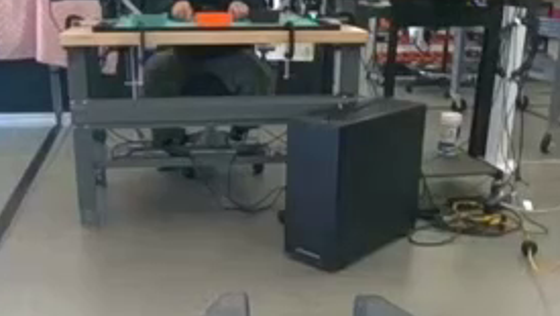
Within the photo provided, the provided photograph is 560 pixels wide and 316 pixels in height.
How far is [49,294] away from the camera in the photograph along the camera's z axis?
7.334 ft

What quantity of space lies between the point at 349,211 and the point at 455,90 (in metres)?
1.63

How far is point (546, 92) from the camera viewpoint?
4.76 m

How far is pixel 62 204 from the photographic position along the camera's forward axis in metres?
3.08

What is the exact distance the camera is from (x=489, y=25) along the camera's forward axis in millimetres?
3277

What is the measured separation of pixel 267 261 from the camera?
252.5 cm

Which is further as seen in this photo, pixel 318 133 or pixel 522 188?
pixel 522 188

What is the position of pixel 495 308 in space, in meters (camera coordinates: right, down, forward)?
(0.724, 0.510, 2.226)

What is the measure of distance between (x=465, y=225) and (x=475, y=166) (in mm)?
528

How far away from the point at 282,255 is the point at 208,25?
3.031 ft

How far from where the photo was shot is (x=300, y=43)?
8.521ft

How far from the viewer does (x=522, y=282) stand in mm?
2415

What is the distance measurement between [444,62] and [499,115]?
109.9 centimetres

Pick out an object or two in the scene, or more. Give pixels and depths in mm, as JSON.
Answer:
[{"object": "desk", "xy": [280, 37], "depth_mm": 2531}]

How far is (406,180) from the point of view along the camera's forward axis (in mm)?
2724

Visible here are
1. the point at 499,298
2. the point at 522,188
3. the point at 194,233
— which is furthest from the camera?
the point at 522,188

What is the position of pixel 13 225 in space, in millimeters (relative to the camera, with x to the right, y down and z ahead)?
(-1177, 296, 2830)

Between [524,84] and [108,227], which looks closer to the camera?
[108,227]
